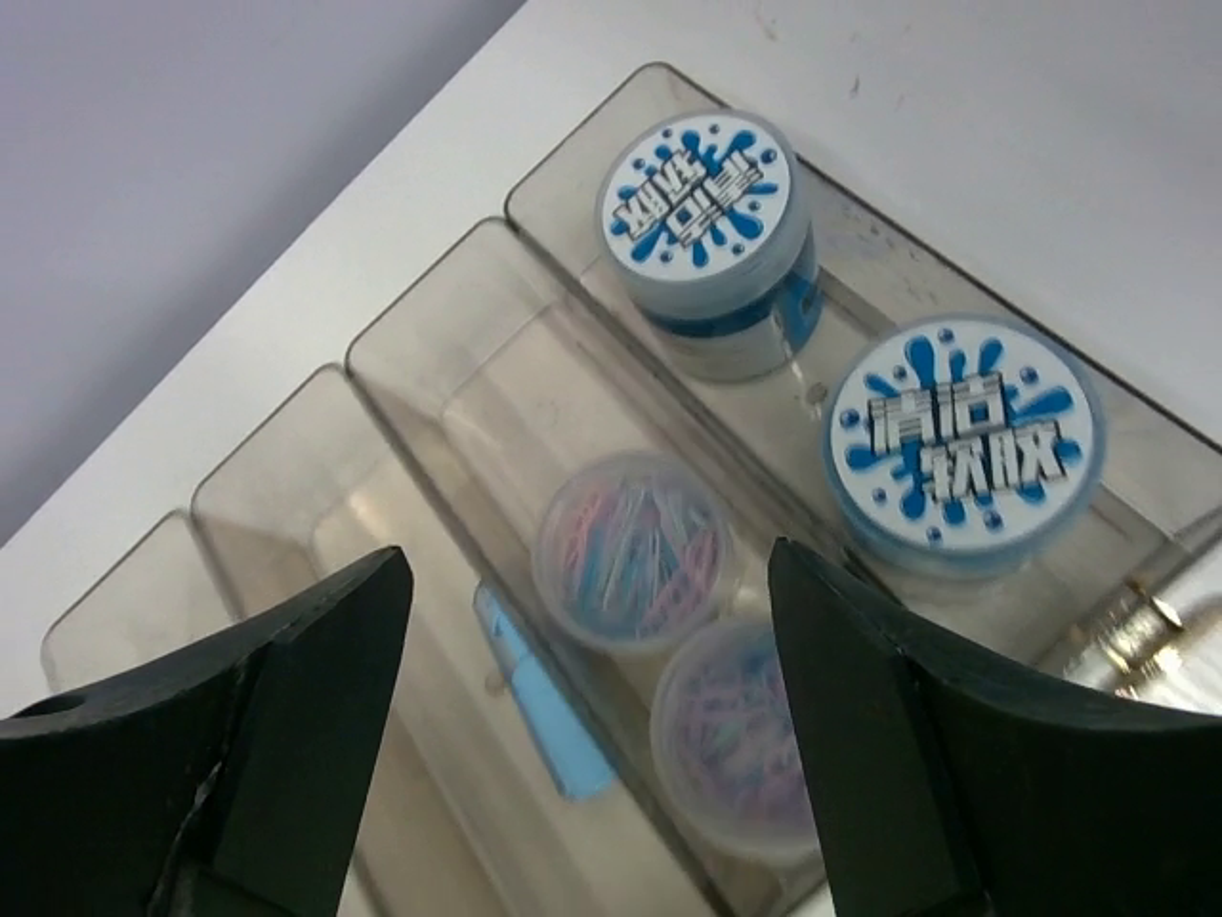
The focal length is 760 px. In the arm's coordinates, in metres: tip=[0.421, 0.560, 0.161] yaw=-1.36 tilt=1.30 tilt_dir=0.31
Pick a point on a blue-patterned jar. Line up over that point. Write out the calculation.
Blue-patterned jar: at (707, 234)
Where the gripper would land: (679, 629)
Offset right in the image ≈ 0.021 m
Offset up in the image ≈ 0.108 m
Image right, in the arm's axes = (cos(yaw), sin(yaw)) = (cos(-1.36), sin(-1.36)) = (0.209, -0.978)
Image up, in the arm's axes = (-sin(yaw), cos(yaw)) = (0.978, 0.209)
Move = offset right × image right + offset up × image up = 0.021 × (0.209, -0.978) + 0.108 × (0.978, 0.209) = (0.110, 0.002) m
Goal = tip + move = (0.421, 0.560) + (0.110, 0.002) = (0.531, 0.562) m
Length of the move = √(0.110² + 0.002²) = 0.110 m
Lined up to begin with (within 0.02 m)? 0.110 ≥ 0.02, so no
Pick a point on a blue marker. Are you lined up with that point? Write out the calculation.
Blue marker: at (569, 753)
Where the gripper would land: (679, 629)
Offset right in the image ≈ -0.047 m
Offset up in the image ≈ -0.031 m
Image right, in the arm's axes = (cos(yaw), sin(yaw)) = (cos(-1.36), sin(-1.36)) = (0.209, -0.978)
Image up, in the arm's axes = (-sin(yaw), cos(yaw)) = (0.978, 0.209)
Move = offset right × image right + offset up × image up = -0.047 × (0.209, -0.978) + (-0.031) × (0.978, 0.209) = (-0.040, 0.039) m
Goal = tip + move = (0.421, 0.560) + (-0.040, 0.039) = (0.381, 0.599) m
Length of the move = √((-0.040)² + 0.039²) = 0.056 m
Lined up (within 0.02 m)? 0.056 ≥ 0.02, so no
